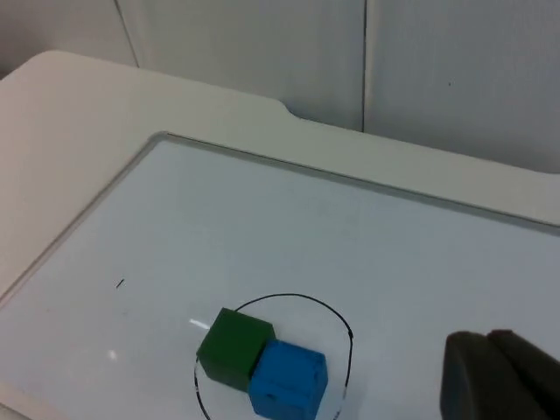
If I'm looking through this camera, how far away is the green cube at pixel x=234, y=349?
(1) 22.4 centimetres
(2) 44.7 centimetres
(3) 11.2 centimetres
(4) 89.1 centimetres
(2) 44.7 centimetres
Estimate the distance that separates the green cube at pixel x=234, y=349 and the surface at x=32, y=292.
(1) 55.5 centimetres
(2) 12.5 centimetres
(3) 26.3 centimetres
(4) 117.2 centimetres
(3) 26.3 centimetres
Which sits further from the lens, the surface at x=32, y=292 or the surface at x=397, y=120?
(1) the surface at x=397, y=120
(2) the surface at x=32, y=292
(1) the surface at x=397, y=120
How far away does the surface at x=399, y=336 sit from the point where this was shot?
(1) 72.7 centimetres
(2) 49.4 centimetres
(2) 49.4 centimetres
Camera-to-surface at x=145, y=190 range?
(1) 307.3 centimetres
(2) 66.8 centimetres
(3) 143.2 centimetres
(2) 66.8 centimetres
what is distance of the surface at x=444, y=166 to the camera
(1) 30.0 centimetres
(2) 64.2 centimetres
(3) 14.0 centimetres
(2) 64.2 centimetres
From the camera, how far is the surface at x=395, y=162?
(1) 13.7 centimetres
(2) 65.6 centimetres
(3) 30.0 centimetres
(2) 65.6 centimetres
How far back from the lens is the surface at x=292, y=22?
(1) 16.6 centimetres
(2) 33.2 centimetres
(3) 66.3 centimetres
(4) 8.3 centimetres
(3) 66.3 centimetres
